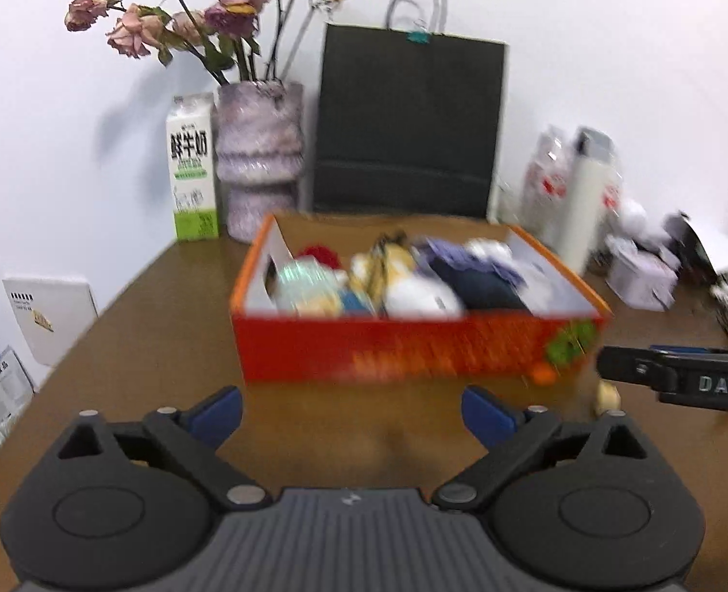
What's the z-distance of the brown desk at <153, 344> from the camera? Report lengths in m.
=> Its depth is about 0.306 metres.
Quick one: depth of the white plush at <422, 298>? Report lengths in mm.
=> Depth: 324 millimetres.
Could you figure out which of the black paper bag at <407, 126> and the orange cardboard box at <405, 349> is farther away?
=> The black paper bag is further.
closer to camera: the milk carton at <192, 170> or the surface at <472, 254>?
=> The closer one is the surface at <472, 254>.
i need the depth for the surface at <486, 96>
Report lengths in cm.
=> About 41.3 centimetres.
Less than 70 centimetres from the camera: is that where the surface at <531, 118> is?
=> yes
